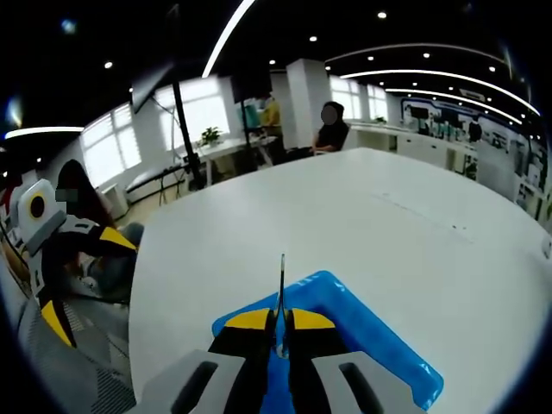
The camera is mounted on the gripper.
Who's farther from the camera here, the spot at (249, 354) or the container at pixel (379, 346)? Answer in a sentence. Depth comparison of the spot at (249, 354) and the container at pixel (379, 346): the farther is the container at pixel (379, 346).
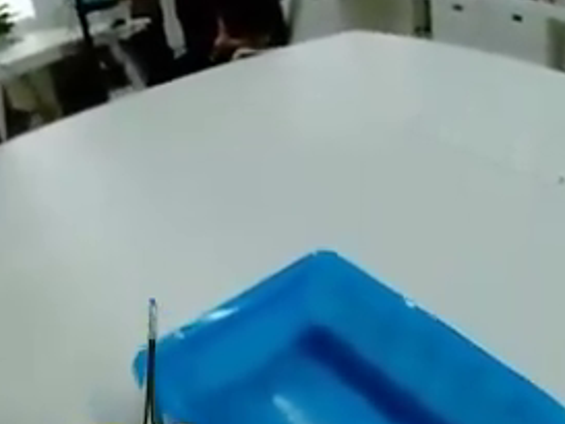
Who's farther from the camera here, the blue container at pixel (282, 327) or the spot at (13, 236)? Answer in a sentence. Depth comparison of the blue container at pixel (282, 327) and the spot at (13, 236): the farther is the spot at (13, 236).
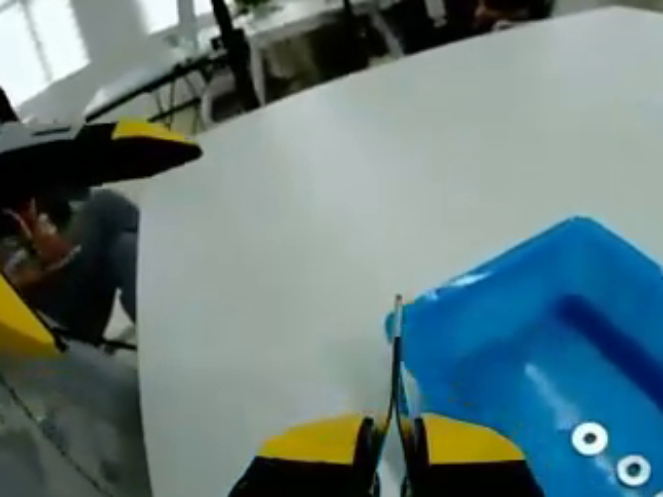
Who's farther from the camera here, the spot at (567, 362) or the spot at (177, 220)? Answer in a sentence. Depth comparison of the spot at (567, 362) and the spot at (177, 220): the farther is the spot at (177, 220).
